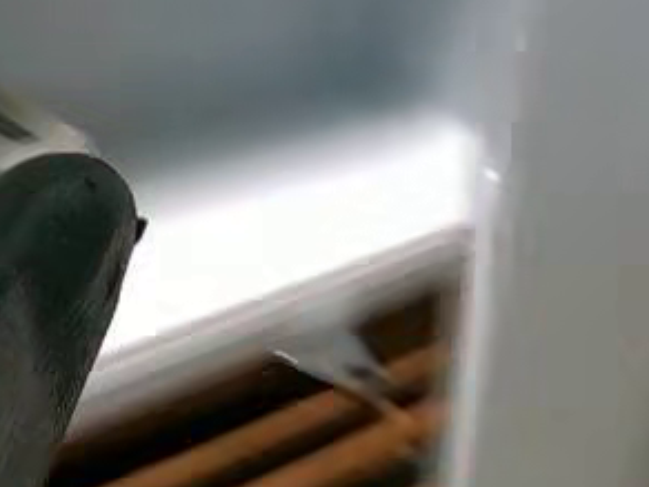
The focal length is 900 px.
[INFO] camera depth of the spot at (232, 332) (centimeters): 43.1
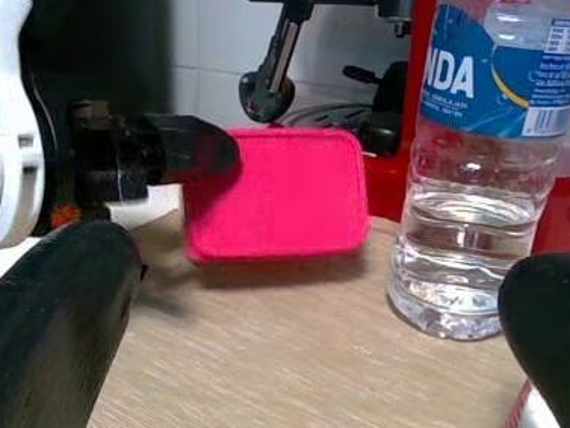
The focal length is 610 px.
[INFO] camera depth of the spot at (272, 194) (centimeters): 30.8
